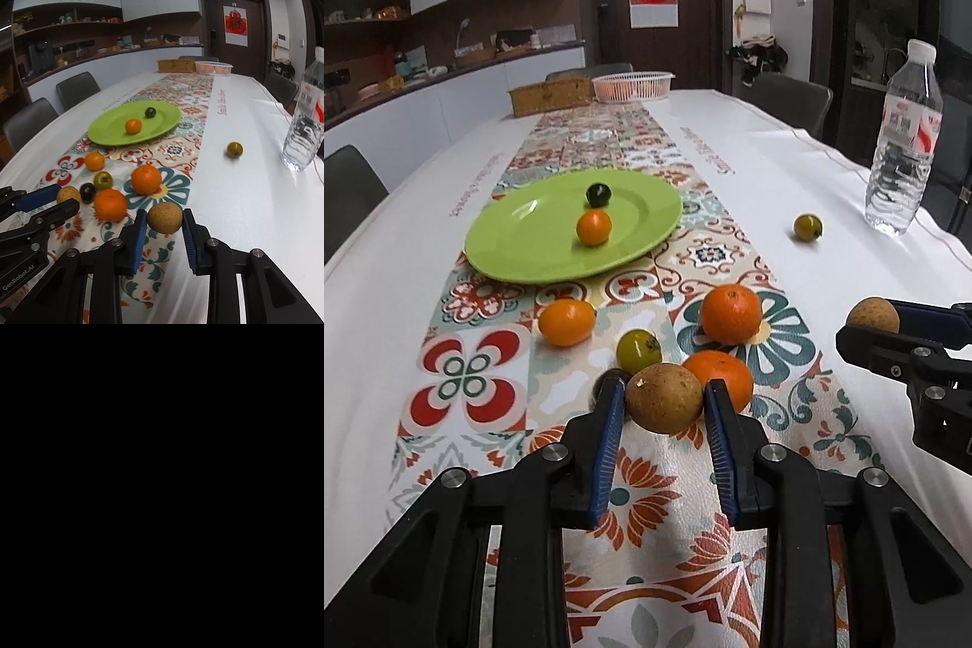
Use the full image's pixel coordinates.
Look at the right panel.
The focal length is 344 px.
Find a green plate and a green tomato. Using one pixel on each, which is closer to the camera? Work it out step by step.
Green plate: pixel (533, 234), depth ≈ 32.1 cm
Green tomato: pixel (639, 350), depth ≈ 18.9 cm
Compare the depths: 18.9 < 32.1
Closer to the camera: green tomato
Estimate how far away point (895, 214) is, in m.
0.31
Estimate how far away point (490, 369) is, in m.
0.21
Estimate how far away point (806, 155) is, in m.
0.51
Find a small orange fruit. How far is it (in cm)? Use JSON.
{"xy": [567, 321], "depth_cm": 20.7}
